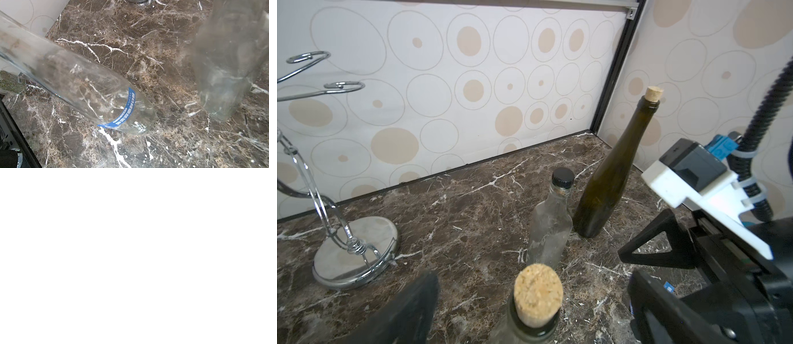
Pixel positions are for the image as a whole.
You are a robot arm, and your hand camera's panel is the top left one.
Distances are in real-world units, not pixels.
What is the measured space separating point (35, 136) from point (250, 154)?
0.494 meters

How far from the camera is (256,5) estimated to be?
95mm

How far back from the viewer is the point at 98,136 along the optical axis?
0.371 metres

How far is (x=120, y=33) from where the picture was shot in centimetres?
45.4

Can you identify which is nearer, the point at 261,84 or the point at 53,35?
the point at 261,84

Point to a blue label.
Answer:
(124, 112)

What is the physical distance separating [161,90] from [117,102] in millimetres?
174

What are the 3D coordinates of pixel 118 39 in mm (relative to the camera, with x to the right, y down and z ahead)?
(-44, -115, 448)

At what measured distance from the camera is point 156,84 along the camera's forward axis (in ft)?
1.176

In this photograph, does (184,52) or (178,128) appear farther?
(184,52)

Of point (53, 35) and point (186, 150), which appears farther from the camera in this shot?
point (53, 35)

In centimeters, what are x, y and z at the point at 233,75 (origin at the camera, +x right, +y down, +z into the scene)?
(7.9, -0.6, 13.3)

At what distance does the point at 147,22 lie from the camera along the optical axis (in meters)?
0.429

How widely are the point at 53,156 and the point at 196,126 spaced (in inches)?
13.53

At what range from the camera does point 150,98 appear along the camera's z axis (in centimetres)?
35.3

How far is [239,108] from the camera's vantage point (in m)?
0.284

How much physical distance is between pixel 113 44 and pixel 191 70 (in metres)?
0.220

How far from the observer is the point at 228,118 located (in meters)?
0.268
